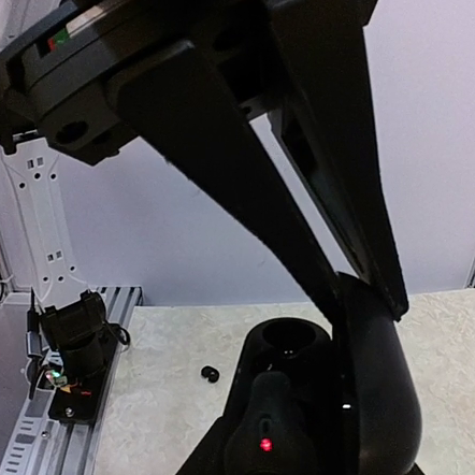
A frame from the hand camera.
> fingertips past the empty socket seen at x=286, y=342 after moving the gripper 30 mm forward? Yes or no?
yes
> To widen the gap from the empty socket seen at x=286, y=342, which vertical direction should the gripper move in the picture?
down
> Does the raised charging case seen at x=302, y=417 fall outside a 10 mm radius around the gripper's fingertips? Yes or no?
yes
